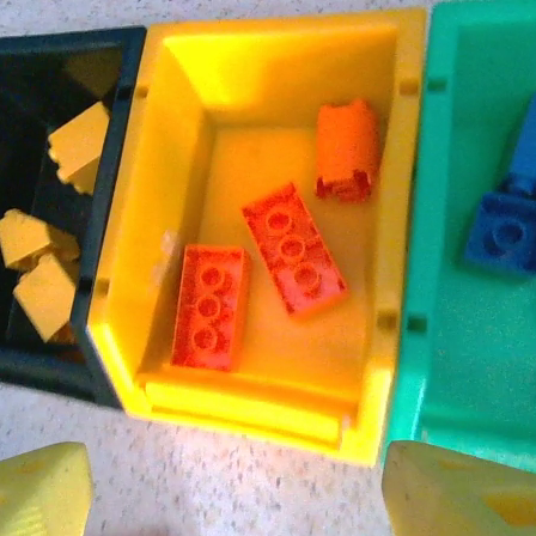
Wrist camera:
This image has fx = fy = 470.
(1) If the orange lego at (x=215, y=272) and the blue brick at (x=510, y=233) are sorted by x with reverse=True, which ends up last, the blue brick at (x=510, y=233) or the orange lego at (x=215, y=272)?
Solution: The orange lego.
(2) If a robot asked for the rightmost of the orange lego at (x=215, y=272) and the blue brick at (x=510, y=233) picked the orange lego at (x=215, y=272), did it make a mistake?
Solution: Yes.
